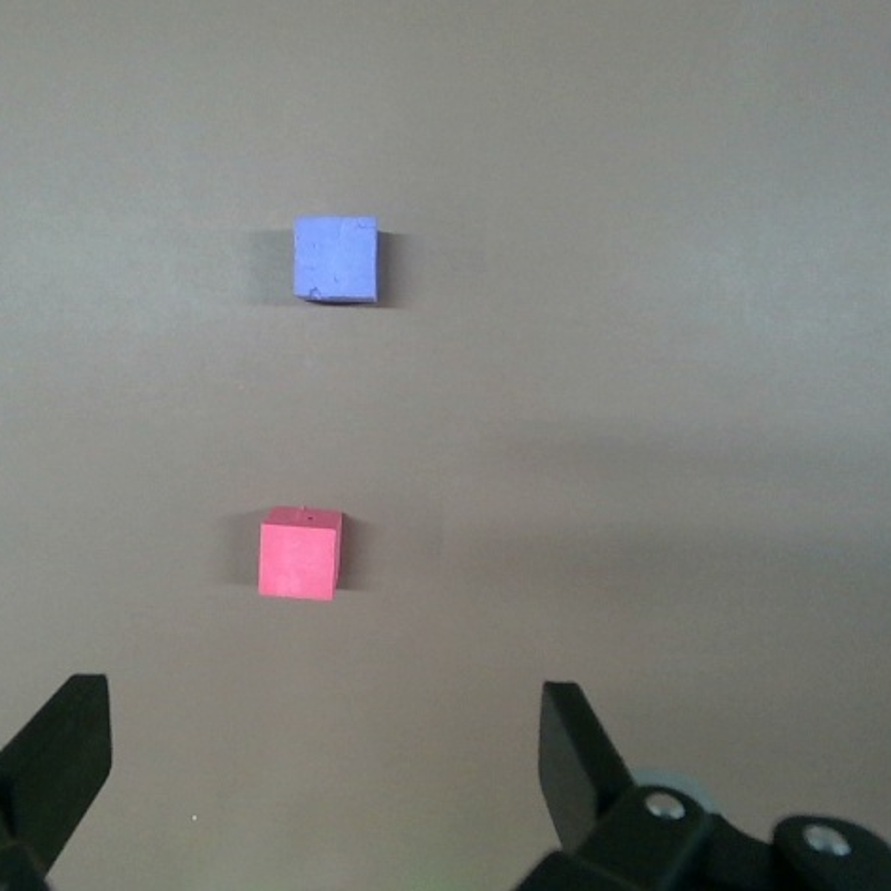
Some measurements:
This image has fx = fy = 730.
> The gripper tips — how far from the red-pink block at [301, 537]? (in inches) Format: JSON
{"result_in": 16.4}
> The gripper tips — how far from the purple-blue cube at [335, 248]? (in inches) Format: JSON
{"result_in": 17.2}
